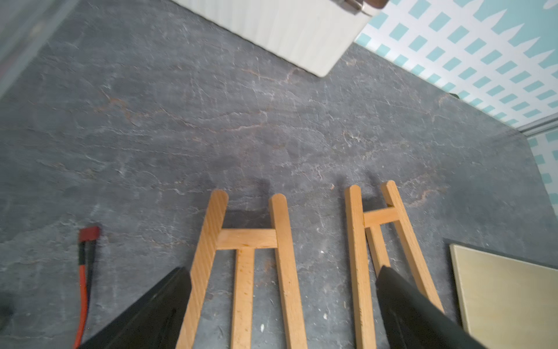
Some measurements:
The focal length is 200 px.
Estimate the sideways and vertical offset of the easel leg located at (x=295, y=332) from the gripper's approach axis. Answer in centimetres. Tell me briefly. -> It's 1.3 cm to the right and 13.4 cm down.
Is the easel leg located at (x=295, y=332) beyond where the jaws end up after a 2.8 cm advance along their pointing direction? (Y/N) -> Y
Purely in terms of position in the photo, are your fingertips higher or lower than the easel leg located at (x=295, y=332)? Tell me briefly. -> The fingertips are higher in the photo.
